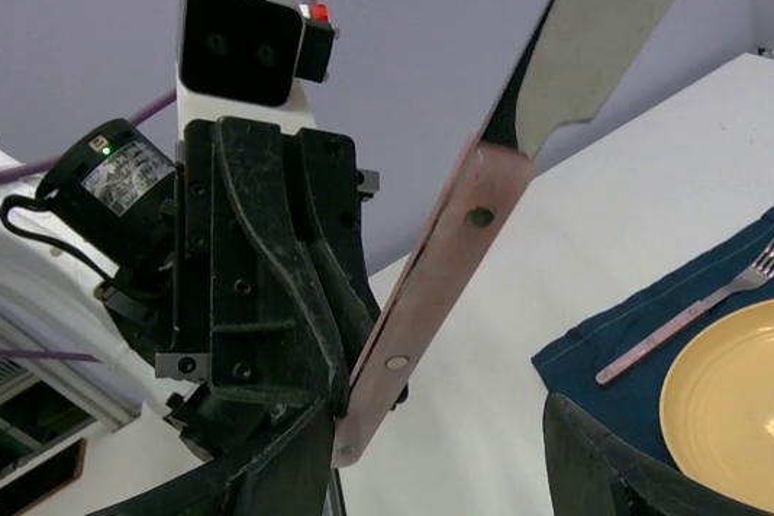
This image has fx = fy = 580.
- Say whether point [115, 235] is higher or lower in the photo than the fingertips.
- Higher.
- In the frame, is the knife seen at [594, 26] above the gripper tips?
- Yes.
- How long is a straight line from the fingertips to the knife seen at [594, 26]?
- 95 millimeters.
